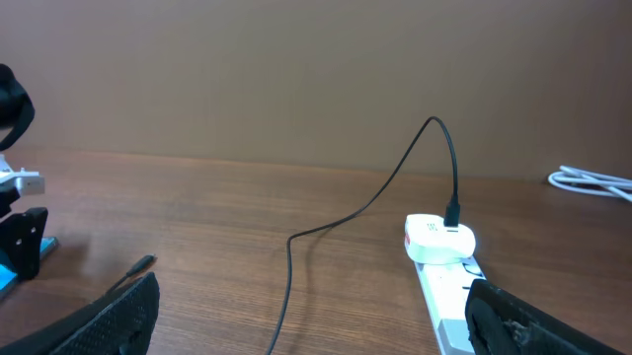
Q: remaining TCP advance to the white adapter @ (439, 245) (mm)?
A: 201 millimetres
Q: Could you work out how far sideways the hand has to go to line up with the white adapter @ (439, 245) (mm)?
A: 130 millimetres right
